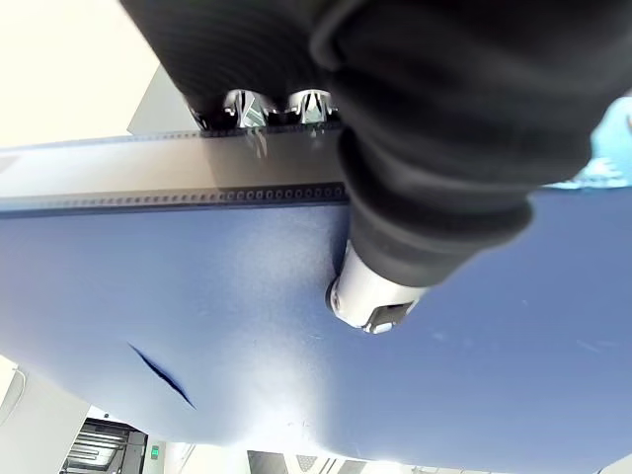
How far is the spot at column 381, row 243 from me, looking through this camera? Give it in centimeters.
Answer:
Somewhere near 6.4 cm.
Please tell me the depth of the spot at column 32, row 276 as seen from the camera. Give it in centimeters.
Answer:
It's 10.1 cm away.
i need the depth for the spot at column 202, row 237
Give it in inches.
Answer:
The spot at column 202, row 237 sits about 3.3 in away.
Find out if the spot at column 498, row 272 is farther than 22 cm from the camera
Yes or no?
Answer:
No
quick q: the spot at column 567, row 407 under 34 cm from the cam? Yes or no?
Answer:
Yes
